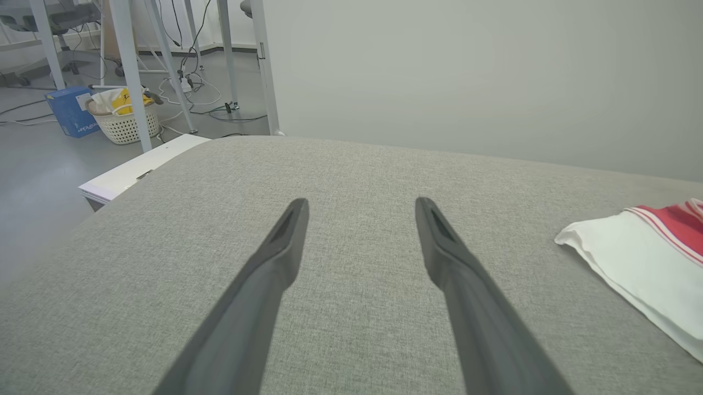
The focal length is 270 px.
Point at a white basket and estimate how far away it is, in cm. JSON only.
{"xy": [123, 120], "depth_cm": 111.9}
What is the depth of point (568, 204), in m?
0.292
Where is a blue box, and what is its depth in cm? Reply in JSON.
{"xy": [68, 110], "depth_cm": 114.1}
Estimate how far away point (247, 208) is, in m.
0.278
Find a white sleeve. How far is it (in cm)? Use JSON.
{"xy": [626, 258], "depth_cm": 22.6}
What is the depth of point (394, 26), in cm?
51.8
